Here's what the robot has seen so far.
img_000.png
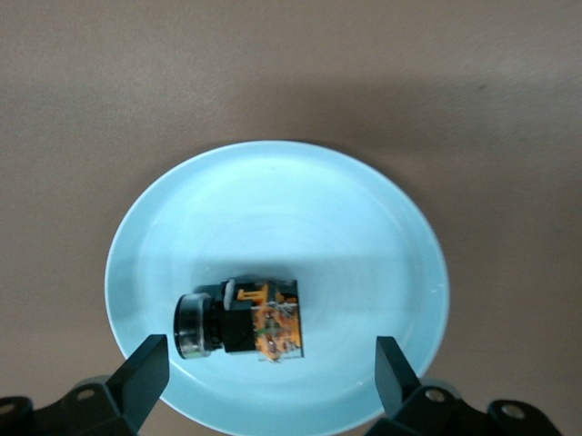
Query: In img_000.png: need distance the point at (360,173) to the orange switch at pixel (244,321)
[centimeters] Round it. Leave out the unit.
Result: 9
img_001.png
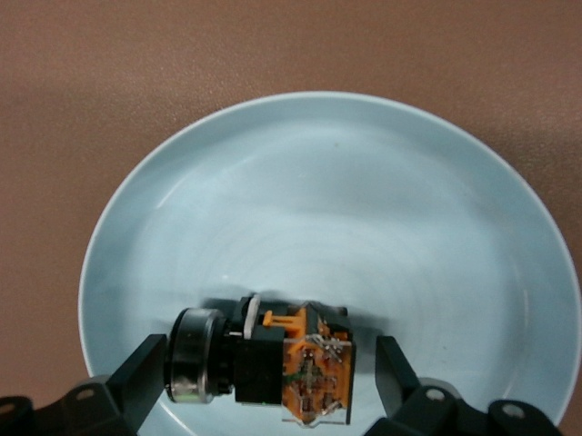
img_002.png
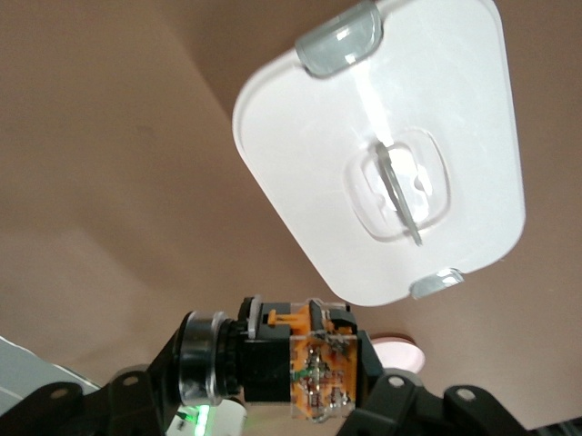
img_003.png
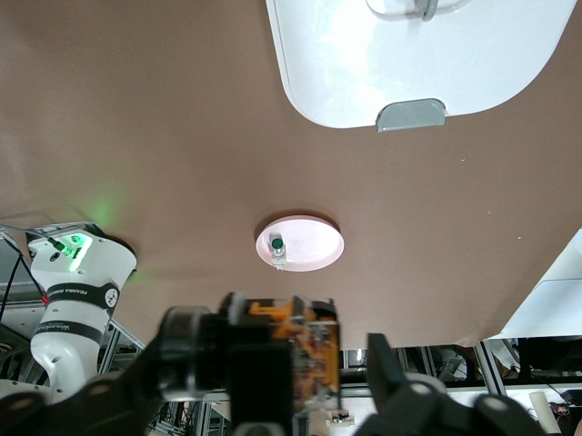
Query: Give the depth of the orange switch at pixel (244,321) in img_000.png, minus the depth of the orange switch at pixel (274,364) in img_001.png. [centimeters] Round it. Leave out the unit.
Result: 6
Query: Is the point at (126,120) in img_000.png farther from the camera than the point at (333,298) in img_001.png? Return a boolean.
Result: true
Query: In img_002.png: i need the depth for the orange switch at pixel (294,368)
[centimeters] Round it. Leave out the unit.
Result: 12
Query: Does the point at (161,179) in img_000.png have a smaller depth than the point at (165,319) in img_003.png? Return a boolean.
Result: false
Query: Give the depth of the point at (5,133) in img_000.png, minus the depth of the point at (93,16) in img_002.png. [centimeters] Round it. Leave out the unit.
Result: -19
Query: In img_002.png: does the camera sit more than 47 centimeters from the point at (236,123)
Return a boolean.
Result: false
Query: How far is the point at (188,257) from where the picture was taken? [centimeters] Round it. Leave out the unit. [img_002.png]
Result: 58
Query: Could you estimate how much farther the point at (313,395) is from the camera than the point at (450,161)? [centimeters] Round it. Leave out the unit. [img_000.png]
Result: 4
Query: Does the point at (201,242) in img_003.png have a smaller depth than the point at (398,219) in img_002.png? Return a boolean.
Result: false
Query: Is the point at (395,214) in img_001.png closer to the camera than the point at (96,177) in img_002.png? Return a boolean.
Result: true
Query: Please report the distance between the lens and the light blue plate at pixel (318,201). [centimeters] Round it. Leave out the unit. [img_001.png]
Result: 13
